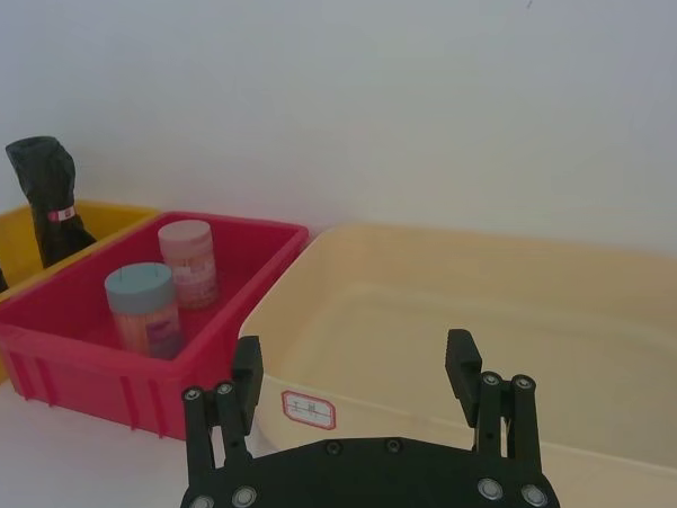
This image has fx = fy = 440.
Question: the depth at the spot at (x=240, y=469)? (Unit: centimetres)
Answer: 10.9 cm

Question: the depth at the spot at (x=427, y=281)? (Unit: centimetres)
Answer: 45.0 cm

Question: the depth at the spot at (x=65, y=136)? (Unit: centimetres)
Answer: 51.8 cm

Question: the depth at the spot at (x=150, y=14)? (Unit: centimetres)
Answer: 43.0 cm

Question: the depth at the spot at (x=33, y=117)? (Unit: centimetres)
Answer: 51.8 cm

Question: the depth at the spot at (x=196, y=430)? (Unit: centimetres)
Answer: 13.6 cm

